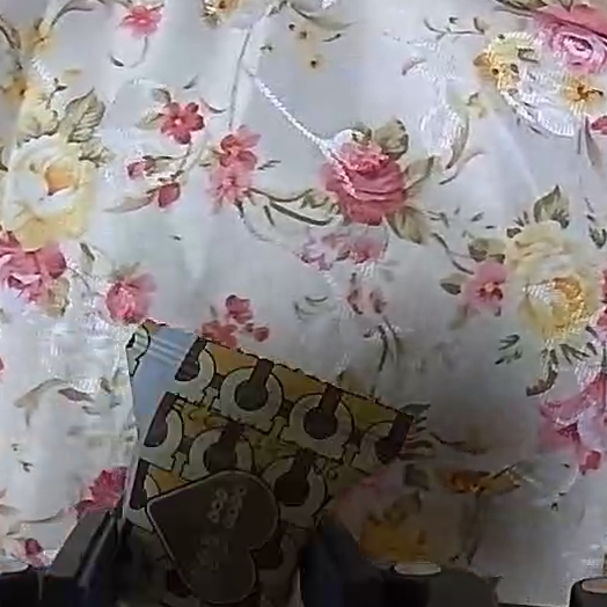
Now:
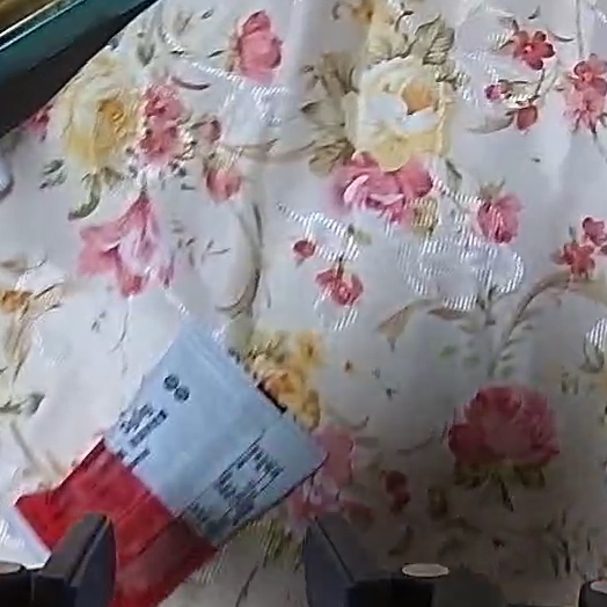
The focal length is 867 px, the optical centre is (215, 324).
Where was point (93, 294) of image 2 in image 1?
out of view
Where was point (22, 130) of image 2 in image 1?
out of view
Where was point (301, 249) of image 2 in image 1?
out of view
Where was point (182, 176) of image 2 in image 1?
out of view
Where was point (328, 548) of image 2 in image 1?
on the gripper
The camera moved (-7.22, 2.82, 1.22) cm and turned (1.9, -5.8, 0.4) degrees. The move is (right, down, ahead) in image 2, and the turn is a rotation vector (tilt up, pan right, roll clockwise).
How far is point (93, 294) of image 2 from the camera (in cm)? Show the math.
Same point in image 1: out of view, so can't triangulate
Estimated depth ≈ 23.8 cm
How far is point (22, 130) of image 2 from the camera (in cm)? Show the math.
Same point in image 1: out of view, so can't triangulate
Estimated depth ≈ 23.2 cm
